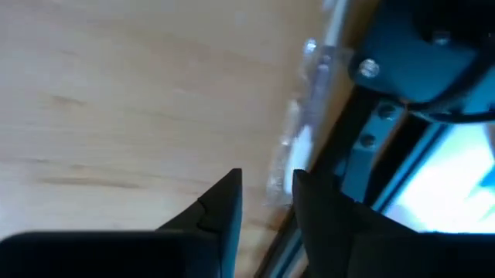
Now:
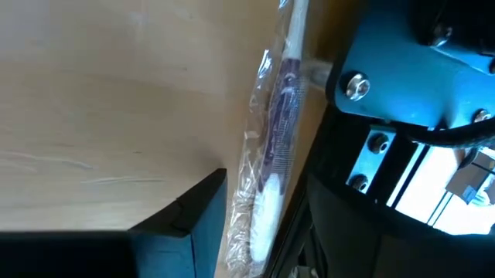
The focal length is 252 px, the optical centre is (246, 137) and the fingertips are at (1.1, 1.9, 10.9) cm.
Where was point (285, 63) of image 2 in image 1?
[323, 48]
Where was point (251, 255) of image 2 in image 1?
[285, 185]
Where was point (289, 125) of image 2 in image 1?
[322, 91]
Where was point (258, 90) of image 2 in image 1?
[304, 65]
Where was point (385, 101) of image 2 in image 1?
[393, 81]
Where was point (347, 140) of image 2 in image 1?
[364, 107]
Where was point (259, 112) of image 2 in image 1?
[302, 80]
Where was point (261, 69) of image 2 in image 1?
[306, 50]
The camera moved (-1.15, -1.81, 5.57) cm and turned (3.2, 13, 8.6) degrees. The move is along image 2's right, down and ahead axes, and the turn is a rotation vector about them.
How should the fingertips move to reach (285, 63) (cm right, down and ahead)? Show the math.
Match in image 1: (323, 48)
Lens distortion: small
Without the rotation = (323, 48) rotated by (-3.2, -13, -8.6) degrees = (251, 61)
Disparity in x = 251 - 285 = -34 px
Pixels from centre = 251 - 246 = 5 px
Depth = (focal length * move right - pixels from centre * move ahead) / disparity = (252 * (-1.15) - 5 * 5.57) / (-34) = (-289.8 - 27.85) / (-34) = -317.65 / (-34) = 9.3 cm
Right of the camera = (x - centre x) * depth / focal length = (285 - 246) * 9.3 / 252 = 1.4 cm
Down from the camera = (y - centre y) * depth / focal length = (63 - 137) * 9.3 / 252 = -2.7 cm
Offset = (right, down, depth) - fingertips = (1.4, -2.7, 9.3) - (1.1, 1.9, 10.9) = (0.3, -4.6, -1.6) cm
Would closing now pinch that exact spot? no
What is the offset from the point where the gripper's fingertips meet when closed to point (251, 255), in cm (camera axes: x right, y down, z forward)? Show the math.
Match in image 1: (285, 185)
Lens distortion: small
Without the rotation = (285, 185) rotated by (-3.2, -13, -8.6) degrees = (236, 197)
Disparity in y = 197 - 255 = -58 px
Pixels from centre = 197 - 137 = 60 px
Depth = (focal length * move down - pixels from centre * move ahead) / disparity = (252 * (-1.81) - 60 * 5.57) / (-58) = (-456.12 - 334.2) / (-58) = -790.32 / (-58) = 13.6 cm
Right of the camera = (x - centre x) * depth / focal length = (251 - 246) * 13.6 / 252 = 0.3 cm
Down from the camera = (y - centre y) * depth / focal length = (255 - 137) * 13.6 / 252 = 6.4 cm
Offset = (right, down, depth) - fingertips = (0.3, 6.4, 13.6) - (1.1, 1.9, 10.9) = (-0.8, 4.5, 2.7) cm
Would closing now pinch that exact spot? no
